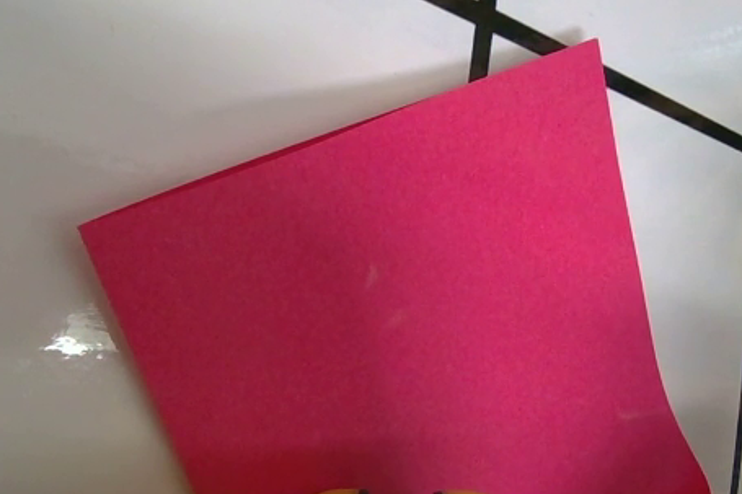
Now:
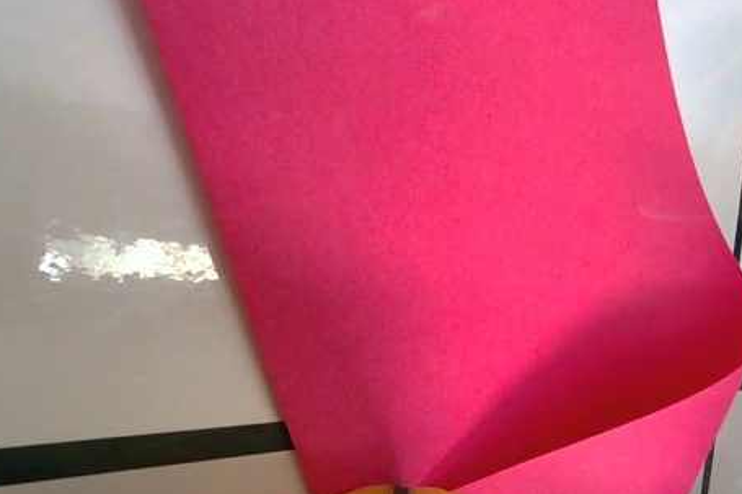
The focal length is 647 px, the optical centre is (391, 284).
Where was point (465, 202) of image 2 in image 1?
[481, 419]
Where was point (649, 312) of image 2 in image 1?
[655, 490]
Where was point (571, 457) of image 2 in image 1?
out of view
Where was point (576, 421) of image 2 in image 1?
out of view
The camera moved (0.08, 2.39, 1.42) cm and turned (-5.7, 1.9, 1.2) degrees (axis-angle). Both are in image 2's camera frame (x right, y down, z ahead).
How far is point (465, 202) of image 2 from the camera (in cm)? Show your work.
Match in image 1: (481, 419)
Lens distortion: small
Without the rotation = (481, 419) rotated by (5.7, -1.9, -1.2) degrees = (460, 351)
Disparity in y = 351 - 202 = 149 px
Pixels from centre = 351 - 284 = 67 px
Depth = (focal length · move down - pixels from centre · move ahead) / disparity = (647 · 2.39 - 67 · 1.42) / 149 = (1546.33 - 95.14) / 149 = 1451.19 / 149 = 9.7 cm
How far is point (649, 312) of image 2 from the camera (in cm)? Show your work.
Match in image 1: (655, 490)
Lens distortion: small
Without the rotation = (655, 490) rotated by (5.7, -1.9, -1.2) degrees = (627, 414)
Disparity in y = 414 - 312 = 102 px
Pixels from centre = 414 - 284 = 130 px
Depth = (focal length · move down - pixels from centre · move ahead) / disparity = (647 · 2.39 - 130 · 1.42) / 102 = (1546.33 - 184.6) / 102 = 1361.73 / 102 = 13.4 cm
